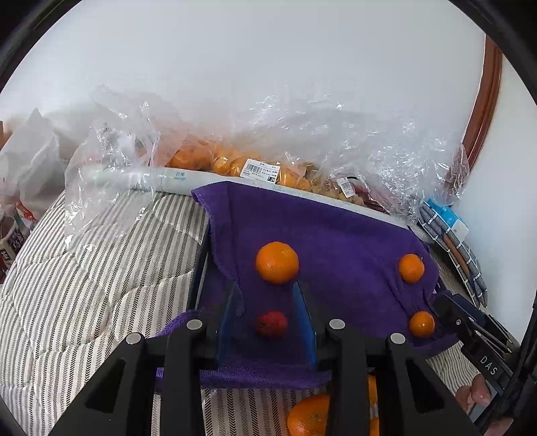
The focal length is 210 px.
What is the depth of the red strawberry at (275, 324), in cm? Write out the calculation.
True size ≈ 2.3 cm
Edges: (256, 324), (288, 324)
Size in the image = 288 − 256 = 32 px
Distance from the camera = focal length × true size ÷ size in the image = 210 × 2.3 ÷ 32 = 15.1 cm
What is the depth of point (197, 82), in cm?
28.7
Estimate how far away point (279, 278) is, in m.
0.180
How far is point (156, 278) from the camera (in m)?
0.165
